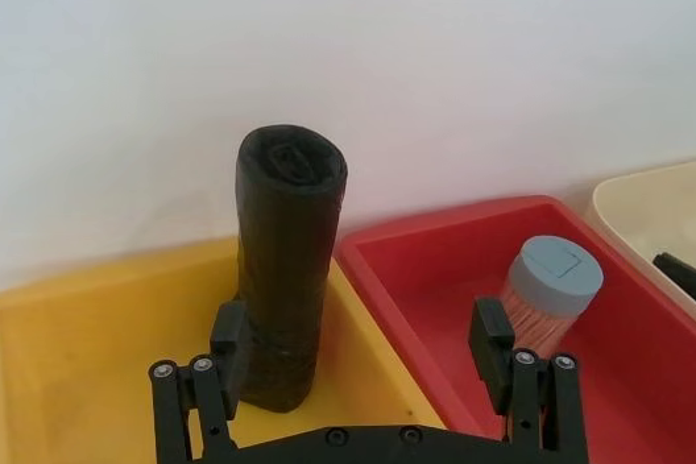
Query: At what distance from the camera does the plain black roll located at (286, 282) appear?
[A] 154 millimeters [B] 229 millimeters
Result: B
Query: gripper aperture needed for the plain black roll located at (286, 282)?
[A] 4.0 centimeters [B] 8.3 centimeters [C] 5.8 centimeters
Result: A
